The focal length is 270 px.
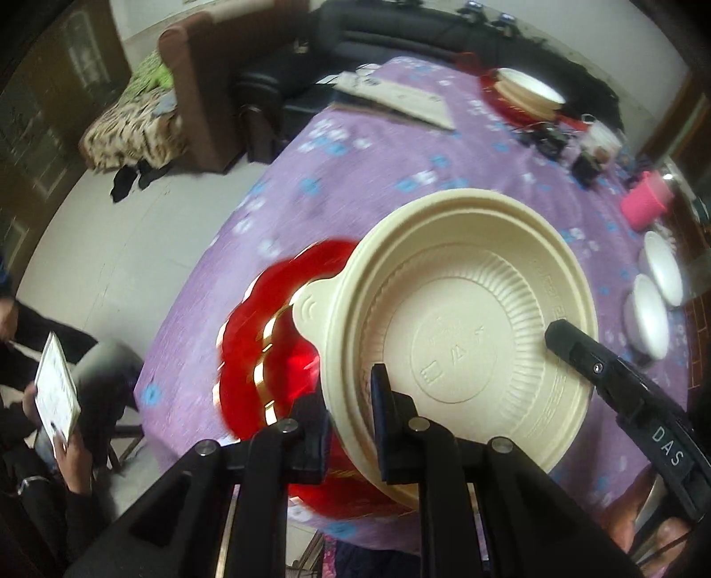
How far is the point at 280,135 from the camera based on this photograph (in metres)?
1.085

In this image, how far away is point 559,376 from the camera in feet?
0.382

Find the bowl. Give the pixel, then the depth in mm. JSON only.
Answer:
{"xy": [449, 329], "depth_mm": 137}

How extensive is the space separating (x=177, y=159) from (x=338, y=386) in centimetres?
165.0

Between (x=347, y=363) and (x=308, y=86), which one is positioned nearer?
(x=347, y=363)

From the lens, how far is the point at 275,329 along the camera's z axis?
17.3 centimetres

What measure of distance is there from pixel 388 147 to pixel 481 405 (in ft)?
1.021

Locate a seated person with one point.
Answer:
(53, 422)

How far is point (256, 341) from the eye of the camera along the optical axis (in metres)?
0.171

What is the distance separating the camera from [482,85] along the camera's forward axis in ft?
1.201

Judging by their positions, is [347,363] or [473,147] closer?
[347,363]

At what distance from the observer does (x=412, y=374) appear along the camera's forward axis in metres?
0.131

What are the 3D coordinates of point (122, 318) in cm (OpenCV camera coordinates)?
(-107.9, 7.8, 95.0)

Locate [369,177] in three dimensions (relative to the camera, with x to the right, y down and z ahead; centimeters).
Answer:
(1.8, -13.9, 28.6)

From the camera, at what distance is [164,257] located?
1068mm

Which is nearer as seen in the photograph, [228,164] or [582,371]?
[582,371]

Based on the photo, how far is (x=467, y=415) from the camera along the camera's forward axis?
130 millimetres

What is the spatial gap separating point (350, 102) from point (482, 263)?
339 millimetres

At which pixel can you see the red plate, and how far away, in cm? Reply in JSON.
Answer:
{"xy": [266, 337], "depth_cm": 17.2}

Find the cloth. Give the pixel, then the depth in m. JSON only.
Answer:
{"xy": [400, 177], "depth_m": 0.290}

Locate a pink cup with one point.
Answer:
(644, 200)

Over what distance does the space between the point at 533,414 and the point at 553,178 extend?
0.414m
